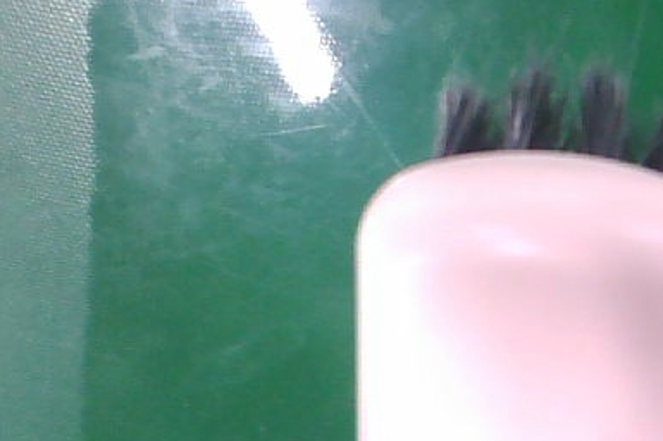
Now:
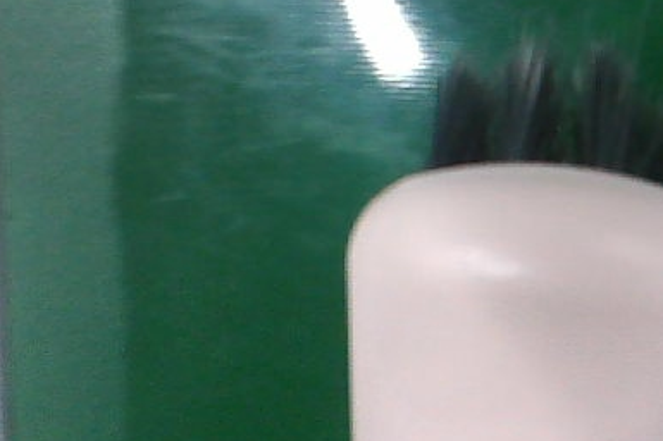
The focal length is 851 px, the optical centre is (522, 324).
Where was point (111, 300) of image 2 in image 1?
[77, 162]
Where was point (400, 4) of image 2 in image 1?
out of view
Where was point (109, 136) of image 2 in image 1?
out of view
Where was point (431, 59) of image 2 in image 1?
out of view
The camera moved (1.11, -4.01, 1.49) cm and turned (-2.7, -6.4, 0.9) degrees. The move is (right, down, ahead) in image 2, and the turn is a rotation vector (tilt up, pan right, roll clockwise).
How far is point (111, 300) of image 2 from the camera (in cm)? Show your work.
Same point in image 1: (77, 162)
Lens distortion: small
Corrected for the turn = (77, 162) rotated by (2.7, 6.4, -0.9) degrees = (186, 135)
Disparity in y = 135 - 300 = -165 px
Pixels from centre = 135 - 324 = -189 px
Depth = (focal length · move down - pixels from centre · move ahead) / disparity = (851 · (-4.01) - (-189) · 1.49) / (-165) = (-3412.51 - (-281.61)) / (-165) = -3130.9 / (-165) = 19.0 cm
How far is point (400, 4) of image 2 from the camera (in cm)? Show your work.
Same point in image 1: out of view, so can't triangulate
Depth by eye ≈ 16.3 cm
